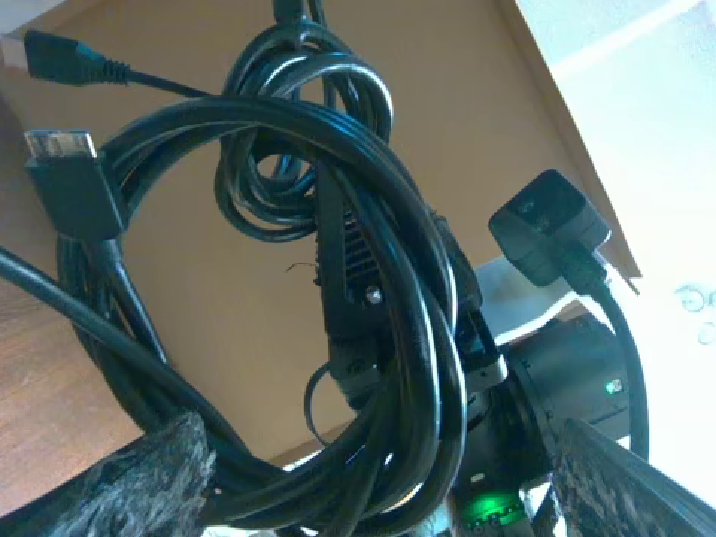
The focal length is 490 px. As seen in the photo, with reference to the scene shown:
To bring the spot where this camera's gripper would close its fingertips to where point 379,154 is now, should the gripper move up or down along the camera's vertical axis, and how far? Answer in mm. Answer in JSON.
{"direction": "up", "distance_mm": 62}

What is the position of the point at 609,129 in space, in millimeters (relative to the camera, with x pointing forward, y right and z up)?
(2140, 1153, 640)

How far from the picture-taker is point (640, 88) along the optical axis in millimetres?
2088

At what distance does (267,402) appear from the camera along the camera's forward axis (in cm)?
87.8

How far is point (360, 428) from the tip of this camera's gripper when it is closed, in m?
0.04

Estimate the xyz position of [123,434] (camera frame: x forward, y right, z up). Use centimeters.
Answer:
(66.7, -31.4, -22.3)

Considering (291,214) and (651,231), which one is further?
(651,231)

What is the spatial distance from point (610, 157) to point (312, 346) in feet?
6.34

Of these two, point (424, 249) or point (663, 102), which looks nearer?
point (424, 249)

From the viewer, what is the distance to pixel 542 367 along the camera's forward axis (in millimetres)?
259

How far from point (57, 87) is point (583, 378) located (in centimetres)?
90.7

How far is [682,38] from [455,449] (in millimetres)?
2635

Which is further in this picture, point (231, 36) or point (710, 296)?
point (710, 296)

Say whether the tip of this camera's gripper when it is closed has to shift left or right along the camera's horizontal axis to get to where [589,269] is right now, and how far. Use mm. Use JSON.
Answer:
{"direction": "right", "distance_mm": 95}

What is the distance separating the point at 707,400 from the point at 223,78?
9.533 feet

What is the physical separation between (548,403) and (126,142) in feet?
0.77

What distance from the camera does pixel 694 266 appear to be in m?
2.36

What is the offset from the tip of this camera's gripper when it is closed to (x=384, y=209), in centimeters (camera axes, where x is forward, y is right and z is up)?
(2.7, 0.1, 4.9)

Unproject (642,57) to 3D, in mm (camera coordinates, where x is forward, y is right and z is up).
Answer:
(2054, 1261, 937)

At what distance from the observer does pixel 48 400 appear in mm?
585

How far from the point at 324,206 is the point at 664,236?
8.634 feet

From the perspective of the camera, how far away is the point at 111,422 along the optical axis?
658 mm

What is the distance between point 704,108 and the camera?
212.2cm

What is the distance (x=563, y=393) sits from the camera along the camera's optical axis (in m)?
0.26

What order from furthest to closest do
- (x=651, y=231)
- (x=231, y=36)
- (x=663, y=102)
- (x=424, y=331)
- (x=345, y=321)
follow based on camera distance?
(x=651, y=231) → (x=663, y=102) → (x=231, y=36) → (x=345, y=321) → (x=424, y=331)

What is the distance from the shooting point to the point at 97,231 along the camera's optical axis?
125 mm

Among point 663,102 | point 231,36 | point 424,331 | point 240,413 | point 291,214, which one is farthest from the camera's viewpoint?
point 663,102
